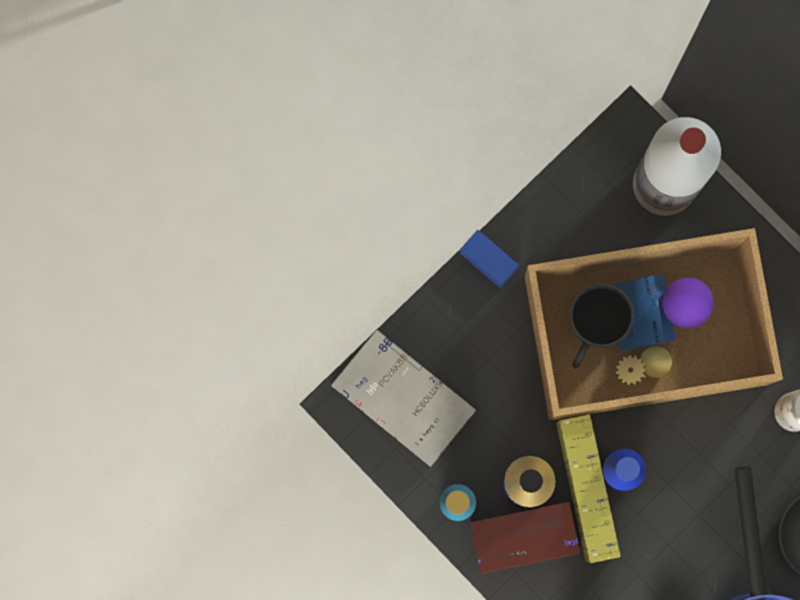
Taking depth into account, the bottle at column 529, row 481 and the box at column 647, row 313 are 1 foot apart.
